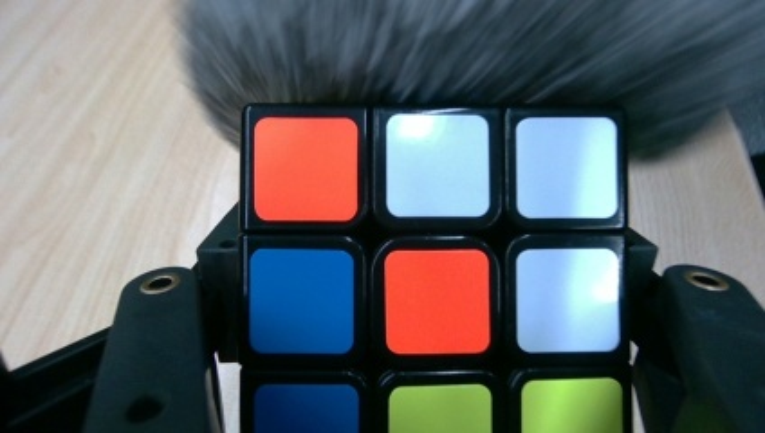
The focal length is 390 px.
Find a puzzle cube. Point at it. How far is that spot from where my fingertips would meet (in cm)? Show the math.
Where the fingertips would meet: pixel (417, 223), depth ~ 11.2 cm
Puzzle cube: pixel (437, 271), depth ~ 6.9 cm
Forward = object depth - fingertip depth = 6.9 - 11.2 = -4.3 cm
Right of the fingertips ~ 0.0 cm
Down from the fingertips ~ 0.8 cm
Distance = sqrt(forward**2 + right**2 + down**2) = sqrt((-4.3)**2 + 0.0**2 + 0.8**2) = 4.4 cm
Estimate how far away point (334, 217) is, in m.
0.070
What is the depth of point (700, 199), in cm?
16.9
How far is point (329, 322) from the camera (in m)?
0.070
